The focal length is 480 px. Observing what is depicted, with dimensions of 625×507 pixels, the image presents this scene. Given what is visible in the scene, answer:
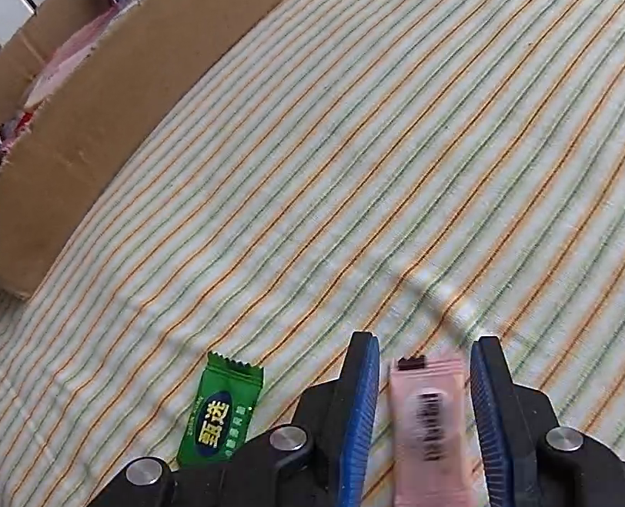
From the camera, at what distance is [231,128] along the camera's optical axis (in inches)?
8.38

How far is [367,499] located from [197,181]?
0.484ft

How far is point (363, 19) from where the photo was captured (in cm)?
21.3

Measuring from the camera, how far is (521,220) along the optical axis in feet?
0.466

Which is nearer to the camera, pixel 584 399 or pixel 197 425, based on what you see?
pixel 584 399

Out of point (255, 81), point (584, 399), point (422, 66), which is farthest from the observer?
point (255, 81)

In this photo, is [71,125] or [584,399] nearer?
[584,399]

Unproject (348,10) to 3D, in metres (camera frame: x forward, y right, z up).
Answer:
(0.222, 0.014, 0.125)

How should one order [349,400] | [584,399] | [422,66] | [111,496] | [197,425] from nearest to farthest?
1. [111,496]
2. [349,400]
3. [584,399]
4. [197,425]
5. [422,66]

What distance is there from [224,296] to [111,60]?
12.0cm

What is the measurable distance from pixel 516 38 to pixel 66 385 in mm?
249

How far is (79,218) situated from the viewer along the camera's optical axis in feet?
0.745

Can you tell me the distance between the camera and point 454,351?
13.4 cm

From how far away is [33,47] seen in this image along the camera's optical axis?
0.940 feet

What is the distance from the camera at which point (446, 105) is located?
6.78 inches

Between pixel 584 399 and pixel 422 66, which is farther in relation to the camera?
pixel 422 66

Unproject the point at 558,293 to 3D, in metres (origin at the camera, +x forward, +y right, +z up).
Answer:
(0.128, 0.073, -0.013)

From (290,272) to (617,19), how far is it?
17.6cm

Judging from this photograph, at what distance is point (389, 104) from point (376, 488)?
141mm

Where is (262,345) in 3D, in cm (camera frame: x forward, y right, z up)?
(15.9, -1.8, -3.1)

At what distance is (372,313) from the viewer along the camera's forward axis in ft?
0.492

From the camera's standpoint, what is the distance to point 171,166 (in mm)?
218

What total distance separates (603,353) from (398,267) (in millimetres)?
71
